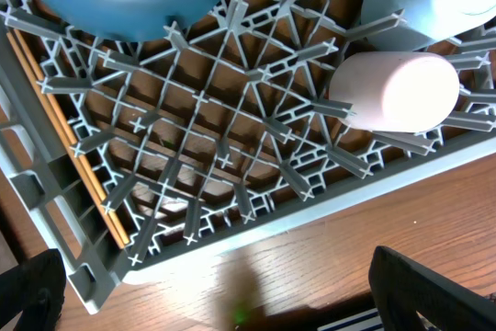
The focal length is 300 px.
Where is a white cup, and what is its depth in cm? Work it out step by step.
Location: (400, 85)
Edges: (392, 130), (395, 51)
Span in pixels = sqrt((395 - 392)^2 + (130 - 51)^2) = 79 px
Real span ≈ 6.1 cm
Distance from the camera = focal length * real span / span in pixels = 300 * 6.1 / 79 = 23.2 cm
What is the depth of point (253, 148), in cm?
32.9
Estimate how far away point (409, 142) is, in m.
0.279
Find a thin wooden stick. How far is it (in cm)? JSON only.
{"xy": [32, 69], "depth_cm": 28.7}
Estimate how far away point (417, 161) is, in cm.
31.8
